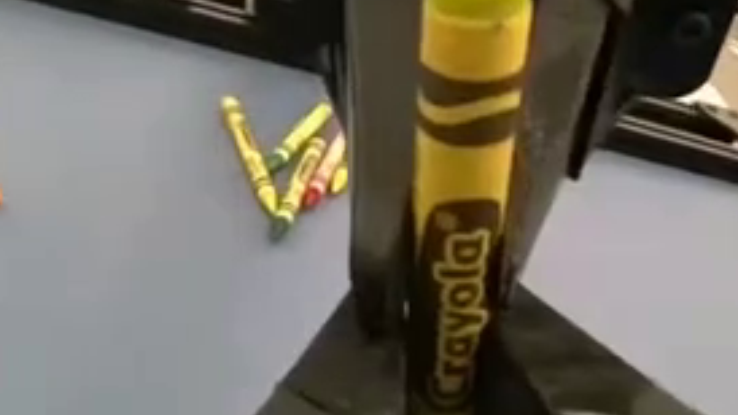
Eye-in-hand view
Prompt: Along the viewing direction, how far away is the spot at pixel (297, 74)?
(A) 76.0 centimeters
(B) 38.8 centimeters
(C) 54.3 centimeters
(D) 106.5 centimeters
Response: (C) 54.3 centimeters

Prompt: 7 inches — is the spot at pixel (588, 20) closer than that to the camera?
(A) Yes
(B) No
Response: (A) Yes

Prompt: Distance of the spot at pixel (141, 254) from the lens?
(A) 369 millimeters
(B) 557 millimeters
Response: (A) 369 millimeters

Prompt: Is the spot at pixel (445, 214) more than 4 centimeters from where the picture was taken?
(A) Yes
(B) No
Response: (A) Yes

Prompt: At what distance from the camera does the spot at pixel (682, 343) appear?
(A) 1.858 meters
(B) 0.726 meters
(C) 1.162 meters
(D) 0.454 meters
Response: (D) 0.454 meters

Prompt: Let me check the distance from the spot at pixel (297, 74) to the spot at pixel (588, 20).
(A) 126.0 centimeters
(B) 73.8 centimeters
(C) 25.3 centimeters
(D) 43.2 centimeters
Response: (D) 43.2 centimeters

